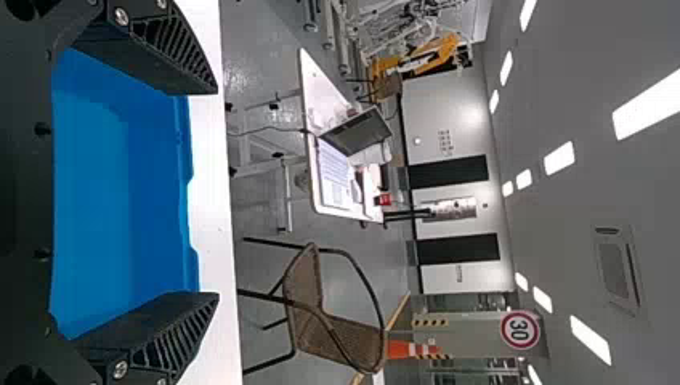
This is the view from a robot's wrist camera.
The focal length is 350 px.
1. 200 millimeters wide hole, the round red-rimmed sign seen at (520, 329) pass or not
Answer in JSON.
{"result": false}
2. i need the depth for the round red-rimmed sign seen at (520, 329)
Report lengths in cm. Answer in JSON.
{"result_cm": 431.1}
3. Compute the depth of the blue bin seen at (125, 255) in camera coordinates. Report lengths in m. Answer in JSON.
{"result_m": 0.392}
